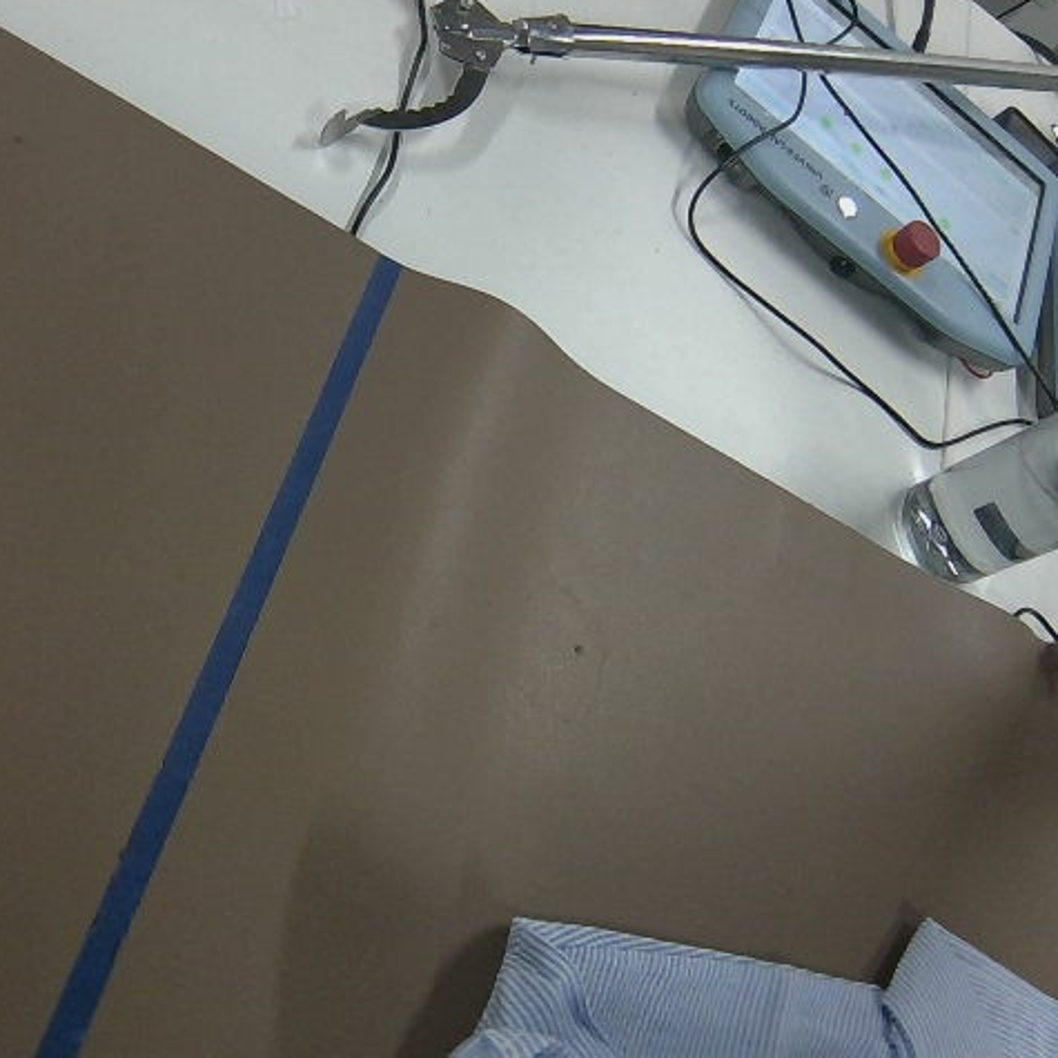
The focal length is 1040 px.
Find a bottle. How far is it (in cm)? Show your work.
Pixel: (1019, 491)
Edges: (1006, 440), (1057, 546)
Size in the image = √((1057 − 1006)² + (546 − 440)²) = 118 px
Actual size ≈ 6.5 cm
Depth = focal length × actual size ÷ size in the image = 1040 × 6.5 ÷ 118 = 57.3 cm
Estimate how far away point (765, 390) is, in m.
0.627
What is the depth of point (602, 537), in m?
0.403
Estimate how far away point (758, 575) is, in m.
0.432
